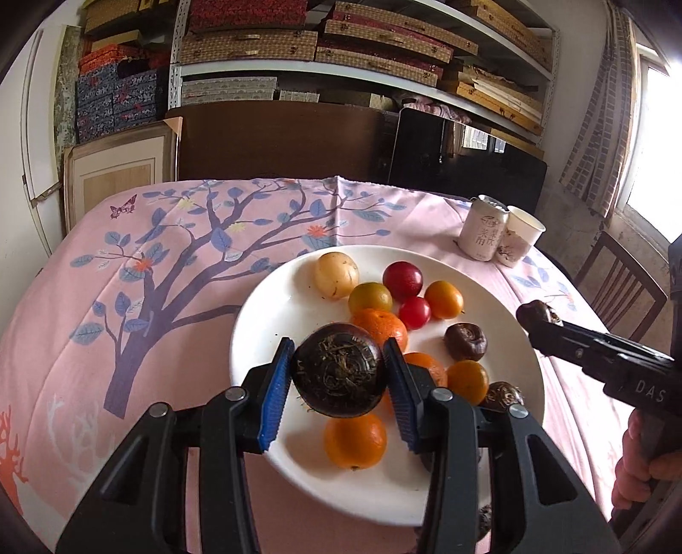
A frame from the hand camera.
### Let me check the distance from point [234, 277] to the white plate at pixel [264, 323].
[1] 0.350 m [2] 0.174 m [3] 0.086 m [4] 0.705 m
[3] 0.086 m

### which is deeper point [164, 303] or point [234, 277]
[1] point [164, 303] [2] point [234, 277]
[2] point [234, 277]

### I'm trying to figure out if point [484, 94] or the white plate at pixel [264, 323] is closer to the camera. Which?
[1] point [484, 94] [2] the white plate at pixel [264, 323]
[2] the white plate at pixel [264, 323]

